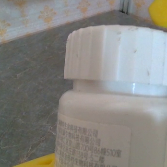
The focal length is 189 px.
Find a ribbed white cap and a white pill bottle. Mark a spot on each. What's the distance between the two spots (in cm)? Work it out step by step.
Ribbed white cap: at (123, 56), depth ~ 5.2 cm
White pill bottle: at (119, 131), depth ~ 5.1 cm
Difference across the image ~ 2.0 cm
Depth difference = 5.2 - 5.1 = 0.1 cm
Straight-line distance = sqrt(difference across the image**2 + depth difference**2) = sqrt(2.0**2 + 0.1**2) = 2.0 cm
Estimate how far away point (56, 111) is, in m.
0.335
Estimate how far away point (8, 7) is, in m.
0.482
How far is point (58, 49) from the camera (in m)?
0.495
